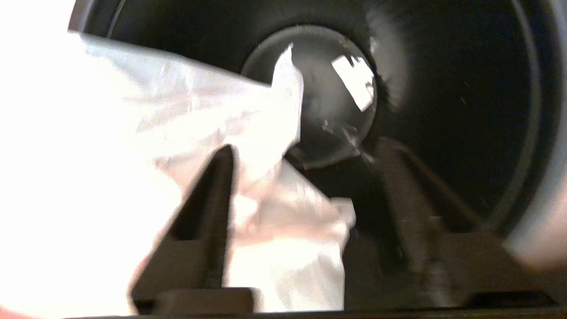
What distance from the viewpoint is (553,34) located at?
5.01 inches

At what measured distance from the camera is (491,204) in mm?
165

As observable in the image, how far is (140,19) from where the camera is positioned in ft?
0.57

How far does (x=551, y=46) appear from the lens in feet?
0.42

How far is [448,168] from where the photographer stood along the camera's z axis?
0.585ft

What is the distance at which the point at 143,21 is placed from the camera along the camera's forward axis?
0.575 feet

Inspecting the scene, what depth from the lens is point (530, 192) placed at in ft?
0.49

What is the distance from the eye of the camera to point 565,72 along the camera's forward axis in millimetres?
130
